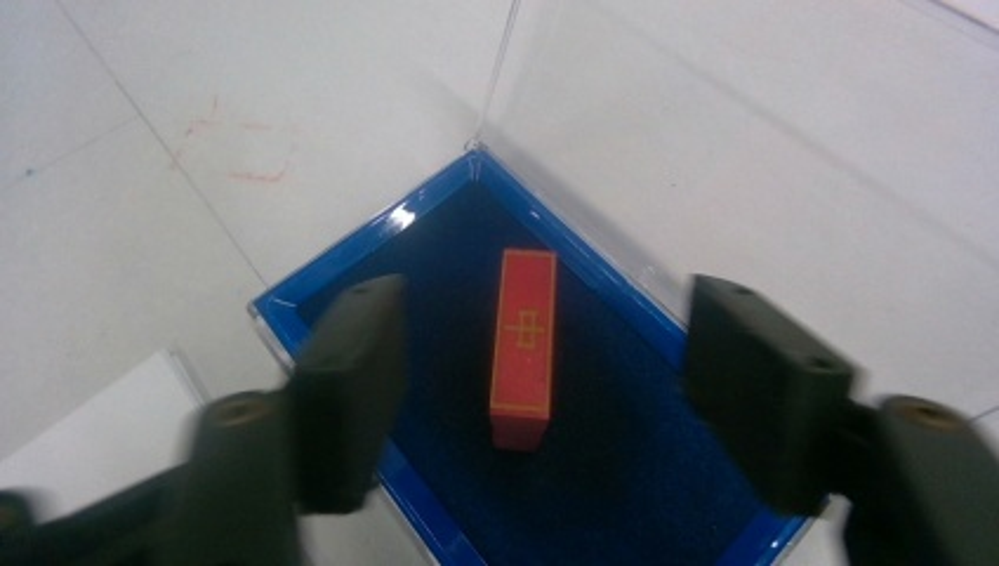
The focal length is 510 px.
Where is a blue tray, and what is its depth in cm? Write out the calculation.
Location: (630, 494)
Endpoints: (403, 513), (665, 317)
Span in pixels = sqrt((665 - 403)^2 + (513 - 317)^2) = 327 px
Actual span: about 8.2 cm
Distance from the camera = focal length * actual span / span in pixels = 510 * 8.2 / 327 = 12.8 cm
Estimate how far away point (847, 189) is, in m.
0.173
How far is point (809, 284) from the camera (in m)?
0.158
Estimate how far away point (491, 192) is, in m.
0.157
